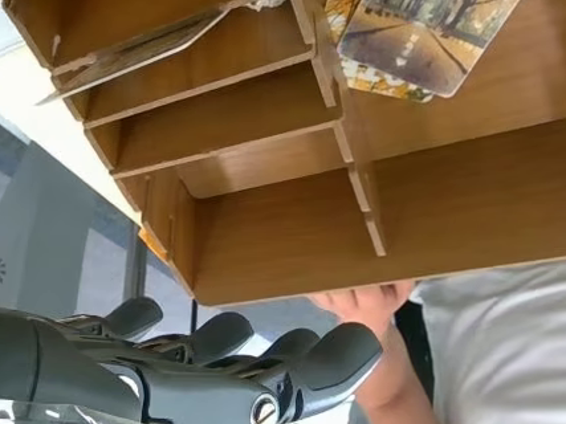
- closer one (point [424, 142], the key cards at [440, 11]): the key cards at [440, 11]
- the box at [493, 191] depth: 259 millimeters
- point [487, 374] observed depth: 787 millimeters
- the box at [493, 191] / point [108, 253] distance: 2542 millimeters
